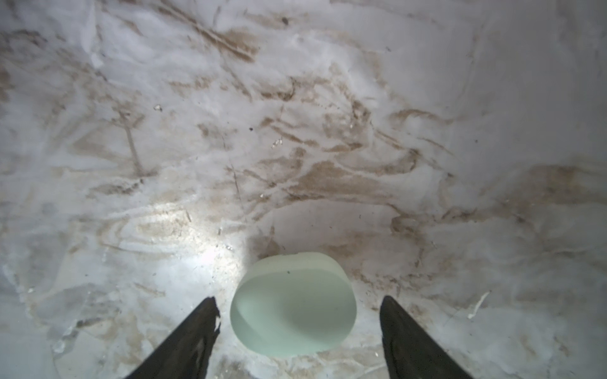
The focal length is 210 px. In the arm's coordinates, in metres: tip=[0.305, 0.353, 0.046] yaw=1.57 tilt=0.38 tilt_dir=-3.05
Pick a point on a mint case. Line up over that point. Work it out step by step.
Mint case: at (292, 305)
Spot straight below the gripper: (296, 309)
Offset right in the picture: about -0.001 m
Offset up in the picture: about 0.002 m
Picture right, in the arm's axes = (cos(yaw), sin(yaw)) = (cos(1.57), sin(1.57)) = (0.001, 1.000)
Picture up, in the arm's axes = (-sin(yaw), cos(yaw)) = (-1.000, 0.001)
Move = offset right * picture right + offset up * picture up = -0.001 * (0.001, 1.000) + 0.002 * (-1.000, 0.001) = (-0.002, -0.001) m
New position = tip + move = (0.305, 0.353) + (-0.002, -0.001) = (0.303, 0.352) m
Length of the move = sqrt((-0.002)^2 + (-0.001)^2) = 0.002 m
Lined up to begin with (within 0.02 m)? 0.002 < 0.02, so yes
